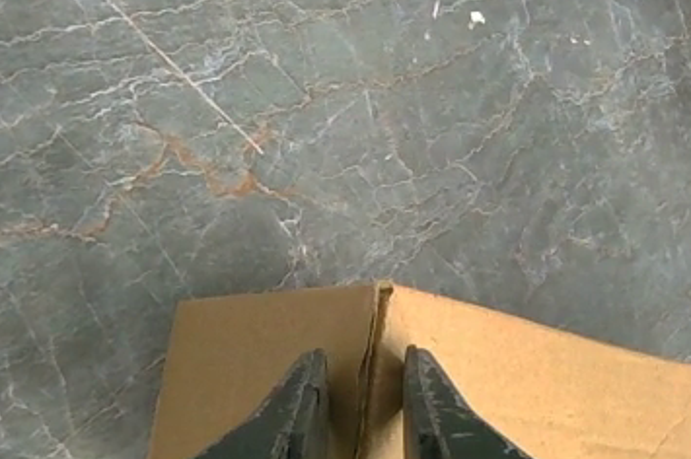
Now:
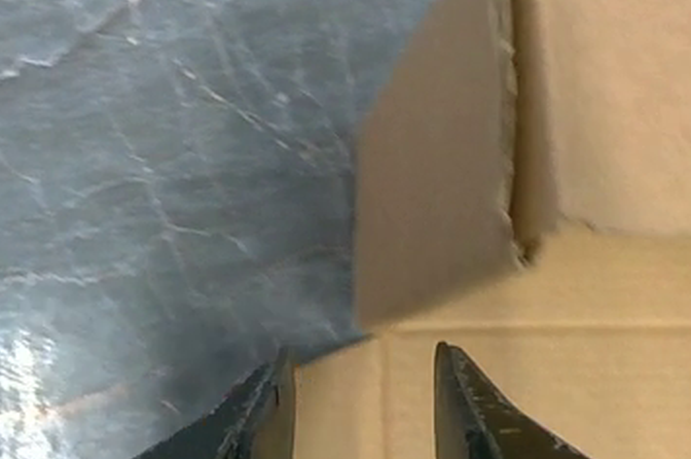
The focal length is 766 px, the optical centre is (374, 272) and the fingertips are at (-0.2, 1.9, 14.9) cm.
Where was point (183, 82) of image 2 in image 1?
out of view
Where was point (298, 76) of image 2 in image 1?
[9, 391]
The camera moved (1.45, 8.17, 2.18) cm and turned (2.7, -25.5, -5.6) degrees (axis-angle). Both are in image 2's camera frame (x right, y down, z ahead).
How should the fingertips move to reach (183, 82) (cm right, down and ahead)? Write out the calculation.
In image 1: out of view, so can't triangulate
Depth ~ 17.8 cm
Right of the camera = (x - centre x) * depth / focal length = (183 - 374) * 17.8 / 766 = -4.4 cm
Down from the camera = (y - centre y) * depth / focal length = (82 - 272) * 17.8 / 766 = -4.4 cm
Offset = (right, down, depth) - fingertips = (-4.4, -4.4, 17.8) - (-0.2, 1.9, 14.9) = (-4.2, -6.3, 2.9) cm
Between the fingers? no
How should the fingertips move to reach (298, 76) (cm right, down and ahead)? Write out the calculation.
In image 1: (9, 391)
Lens distortion: small
With the camera's turn undone = (9, 391) rotated by (-2.7, 25.5, 5.6) degrees = (362, 398)
Disparity in y = 398 - 76 = 322 px
Pixels from centre = 398 - 272 = 126 px
Depth = (focal length * move down - pixels from centre * move ahead) / disparity = (766 * 8.17 - 126 * 2.18) / 322 = (6258.22 - 274.68) / 322 = 5983.54 / 322 = 18.6 cm
Right of the camera = (x - centre x) * depth / focal length = (298 - 374) * 18.6 / 766 = -1.8 cm
Down from the camera = (y - centre y) * depth / focal length = (76 - 272) * 18.6 / 766 = -4.8 cm
Offset = (right, down, depth) - fingertips = (-1.8, -4.8, 18.6) - (-0.2, 1.9, 14.9) = (-1.6, -6.7, 3.7) cm
Between the fingers? no
